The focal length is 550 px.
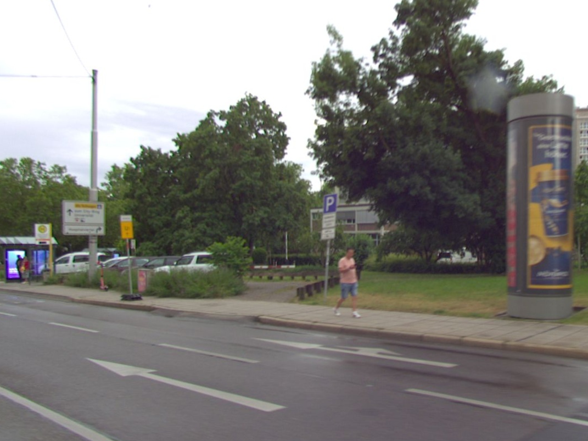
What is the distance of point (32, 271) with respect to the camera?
36243 mm

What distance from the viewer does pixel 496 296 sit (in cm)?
1417

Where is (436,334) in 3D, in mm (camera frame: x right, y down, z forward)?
(2707, 2092, 10077)

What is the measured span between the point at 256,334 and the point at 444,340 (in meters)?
4.02

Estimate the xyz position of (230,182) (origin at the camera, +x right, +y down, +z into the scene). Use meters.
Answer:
(-7.05, -4.20, 64.20)

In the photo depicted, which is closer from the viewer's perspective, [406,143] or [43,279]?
[406,143]

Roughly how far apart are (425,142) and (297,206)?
36.1 metres

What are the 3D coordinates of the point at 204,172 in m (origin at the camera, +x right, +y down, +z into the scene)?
(-9.15, -4.82, 59.36)

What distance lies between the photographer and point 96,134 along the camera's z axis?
29273 mm

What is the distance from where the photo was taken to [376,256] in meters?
43.5

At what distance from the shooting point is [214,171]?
2245 inches

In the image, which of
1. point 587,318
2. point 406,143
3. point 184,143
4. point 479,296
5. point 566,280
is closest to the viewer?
point 587,318

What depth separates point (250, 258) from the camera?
24084 mm

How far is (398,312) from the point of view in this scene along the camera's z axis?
13.2 metres

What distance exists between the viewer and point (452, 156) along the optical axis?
72.9ft

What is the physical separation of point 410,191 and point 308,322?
12.1 metres

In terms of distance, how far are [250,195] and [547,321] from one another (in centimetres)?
5050

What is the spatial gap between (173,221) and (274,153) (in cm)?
1328

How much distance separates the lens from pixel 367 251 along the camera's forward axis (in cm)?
4588

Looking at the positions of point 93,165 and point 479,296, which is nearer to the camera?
point 479,296

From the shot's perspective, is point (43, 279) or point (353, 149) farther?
point (43, 279)

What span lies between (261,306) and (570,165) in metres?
9.52

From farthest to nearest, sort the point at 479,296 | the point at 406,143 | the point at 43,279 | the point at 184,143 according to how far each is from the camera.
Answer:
the point at 184,143 → the point at 43,279 → the point at 406,143 → the point at 479,296
